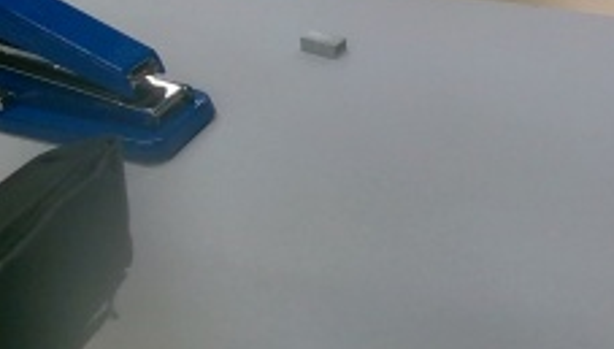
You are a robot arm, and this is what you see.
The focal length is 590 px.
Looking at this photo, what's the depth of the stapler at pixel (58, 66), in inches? 10.9
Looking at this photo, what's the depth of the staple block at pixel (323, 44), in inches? 12.8
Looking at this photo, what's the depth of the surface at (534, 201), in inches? 8.9
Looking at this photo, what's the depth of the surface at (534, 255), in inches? 8.1
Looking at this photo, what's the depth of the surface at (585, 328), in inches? 7.1
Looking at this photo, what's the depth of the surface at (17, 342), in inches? 2.7
